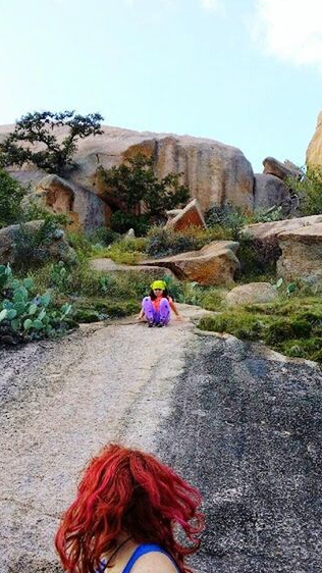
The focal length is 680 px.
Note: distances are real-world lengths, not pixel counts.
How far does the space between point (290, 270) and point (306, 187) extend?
8.54 m

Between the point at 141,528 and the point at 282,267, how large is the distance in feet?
58.5

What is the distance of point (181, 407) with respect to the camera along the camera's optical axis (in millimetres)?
7819

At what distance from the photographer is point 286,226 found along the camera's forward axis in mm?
22210

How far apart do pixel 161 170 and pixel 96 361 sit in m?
25.0

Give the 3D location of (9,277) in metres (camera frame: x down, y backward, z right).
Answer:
(-0.16, -12.71, -2.84)

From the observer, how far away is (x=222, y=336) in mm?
10823

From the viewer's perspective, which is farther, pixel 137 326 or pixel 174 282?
pixel 174 282

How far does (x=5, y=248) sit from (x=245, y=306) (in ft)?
19.6

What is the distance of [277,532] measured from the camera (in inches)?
206

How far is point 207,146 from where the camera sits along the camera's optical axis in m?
34.7

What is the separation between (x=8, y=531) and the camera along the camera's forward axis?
5.22 metres

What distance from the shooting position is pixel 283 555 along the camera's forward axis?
494cm

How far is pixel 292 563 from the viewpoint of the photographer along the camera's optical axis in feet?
15.9

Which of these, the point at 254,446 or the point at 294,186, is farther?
the point at 294,186

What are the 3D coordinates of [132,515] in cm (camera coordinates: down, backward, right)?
(80, -236, -10)

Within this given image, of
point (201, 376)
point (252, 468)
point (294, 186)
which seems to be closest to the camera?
point (252, 468)

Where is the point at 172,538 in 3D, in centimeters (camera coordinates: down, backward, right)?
(92, -246, 4)

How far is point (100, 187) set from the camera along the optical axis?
106ft

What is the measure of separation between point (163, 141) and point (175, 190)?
11.3 feet

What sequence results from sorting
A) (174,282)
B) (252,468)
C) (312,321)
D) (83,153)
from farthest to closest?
1. (83,153)
2. (174,282)
3. (312,321)
4. (252,468)

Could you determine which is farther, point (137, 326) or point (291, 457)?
point (137, 326)

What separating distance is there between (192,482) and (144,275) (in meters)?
12.5
